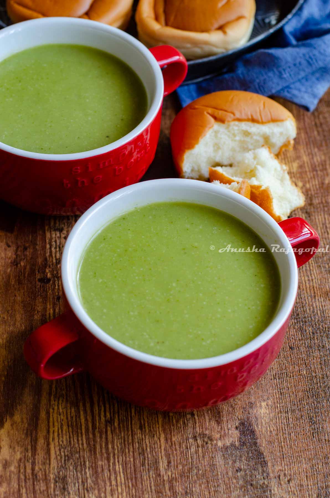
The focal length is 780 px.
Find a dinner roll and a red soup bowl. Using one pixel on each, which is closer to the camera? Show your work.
Dinner roll: pixel (227, 130), depth ≈ 53.6 cm
Red soup bowl: pixel (149, 370), depth ≈ 38.3 cm
Comparison: 38.3 < 53.6
Closer: red soup bowl
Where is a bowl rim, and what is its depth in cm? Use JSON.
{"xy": [159, 359], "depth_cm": 37.9}
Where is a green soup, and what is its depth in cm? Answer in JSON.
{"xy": [179, 281], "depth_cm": 42.3}
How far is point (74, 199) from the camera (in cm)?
48.3
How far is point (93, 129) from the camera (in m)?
0.489
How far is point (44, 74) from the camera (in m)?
0.515
